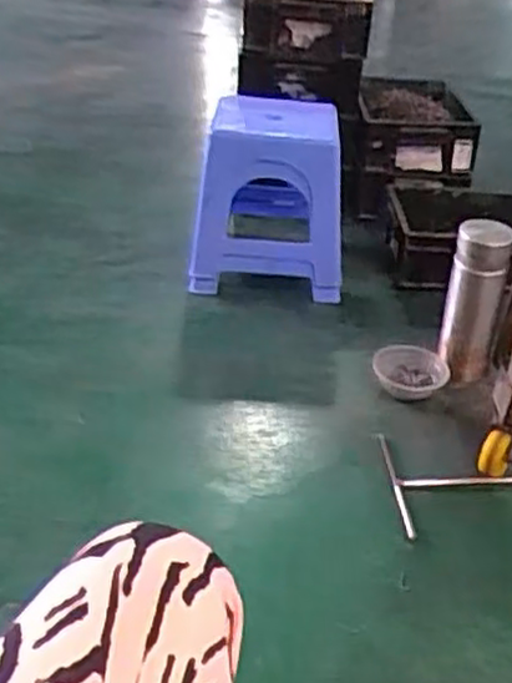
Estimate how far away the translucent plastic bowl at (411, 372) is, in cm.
131.0
